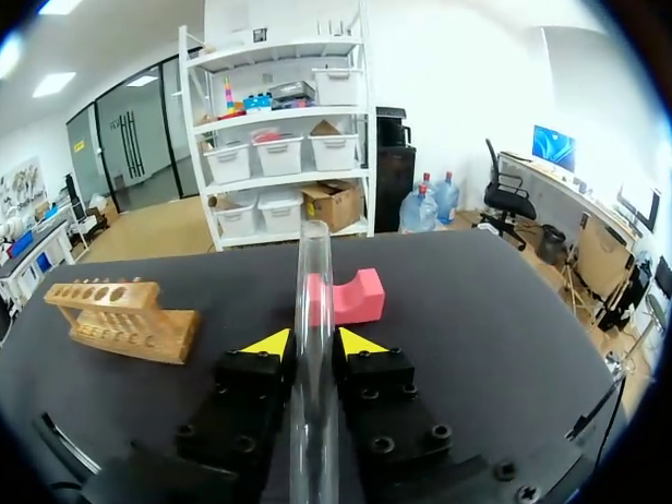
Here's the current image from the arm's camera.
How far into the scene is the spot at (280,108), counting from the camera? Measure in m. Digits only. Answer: 1.196
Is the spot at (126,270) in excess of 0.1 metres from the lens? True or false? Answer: true
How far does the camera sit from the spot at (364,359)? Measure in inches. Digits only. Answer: 3.2
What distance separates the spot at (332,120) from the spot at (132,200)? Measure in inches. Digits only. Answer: 142.3
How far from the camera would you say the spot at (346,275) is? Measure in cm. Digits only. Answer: 30.1
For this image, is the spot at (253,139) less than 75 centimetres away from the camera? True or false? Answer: false
